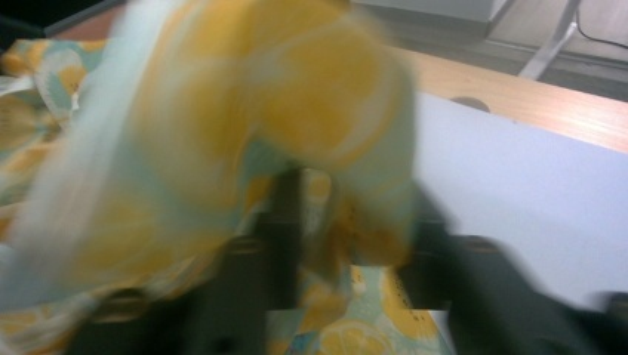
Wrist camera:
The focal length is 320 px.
### What's the distance to pixel (446, 19) from the camera position? Use cm.
151.1 cm

### Do you think pixel (538, 25) or pixel (594, 178) is closer to the camera?
pixel (594, 178)

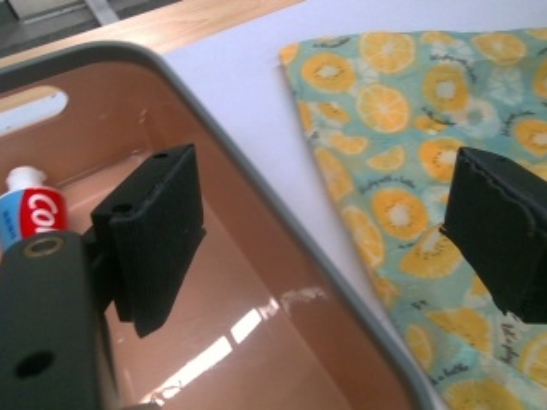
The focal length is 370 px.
### What's the distance to pixel (474, 347) from the camera position? Use cm.
20.1 cm

### Do you think pixel (305, 171) or pixel (416, 333) is closer to the camera?
pixel (416, 333)

